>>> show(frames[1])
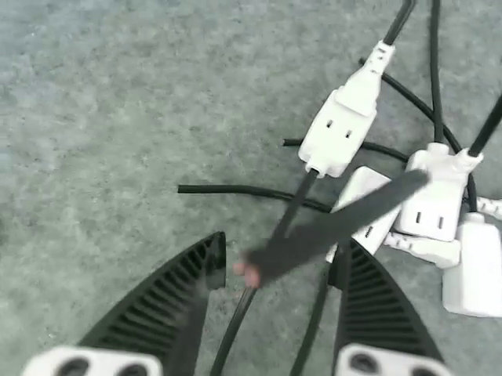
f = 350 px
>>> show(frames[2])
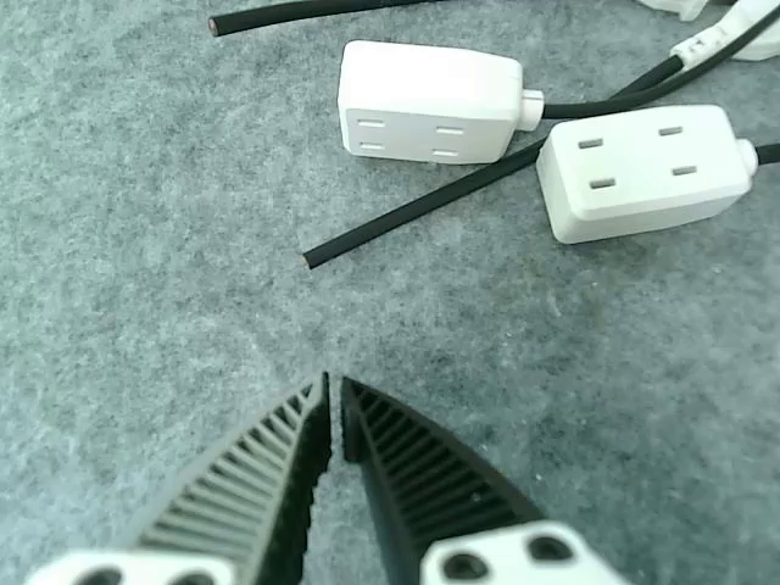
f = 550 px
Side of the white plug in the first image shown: right.
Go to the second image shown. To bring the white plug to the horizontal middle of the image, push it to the left.
